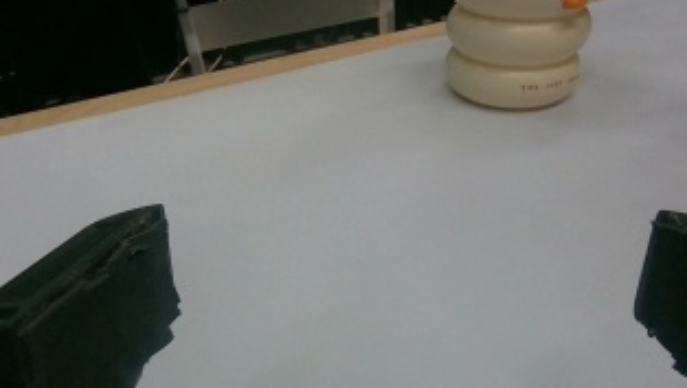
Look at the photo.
Is the camera more than 0.2 m away from the spot at pixel <622, 82>?
(A) No
(B) Yes
Answer:
B
I'd like to know how much farther the spot at pixel <376, 169> is than the spot at pixel <475, 226> from where the camera is.
(A) 0.024 m
(B) 0.050 m
(C) 0.011 m
Answer:
B
Pick the nearer of the spot at pixel <437, 156> and the spot at pixel <620, 27>.
(A) the spot at pixel <620, 27>
(B) the spot at pixel <437, 156>
Answer:
B
